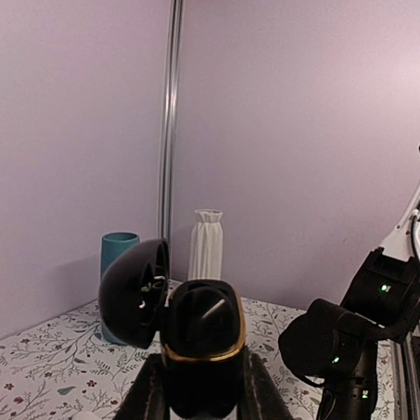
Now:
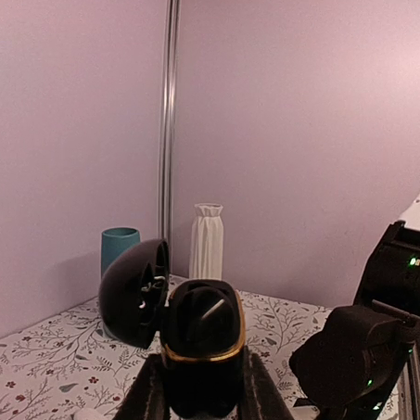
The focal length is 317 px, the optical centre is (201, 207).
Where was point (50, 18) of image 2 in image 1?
[53, 21]
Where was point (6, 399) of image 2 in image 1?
[4, 400]
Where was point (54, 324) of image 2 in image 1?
[52, 327]
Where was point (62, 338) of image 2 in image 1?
[61, 341]
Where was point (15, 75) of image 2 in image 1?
[17, 78]
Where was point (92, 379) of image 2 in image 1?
[90, 383]
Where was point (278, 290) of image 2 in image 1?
[276, 296]
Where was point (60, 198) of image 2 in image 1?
[61, 202]
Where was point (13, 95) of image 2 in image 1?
[15, 99]
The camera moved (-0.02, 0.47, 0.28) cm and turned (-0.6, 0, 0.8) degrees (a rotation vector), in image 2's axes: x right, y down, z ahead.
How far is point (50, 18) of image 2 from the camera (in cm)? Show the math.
In image 1: (53, 21)
Lens distortion: too large to triangulate
Estimated depth ≈ 53.1 cm
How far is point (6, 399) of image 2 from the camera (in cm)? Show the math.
In image 1: (4, 400)
Lens distortion: too large to triangulate
Estimated depth ≈ 36.0 cm
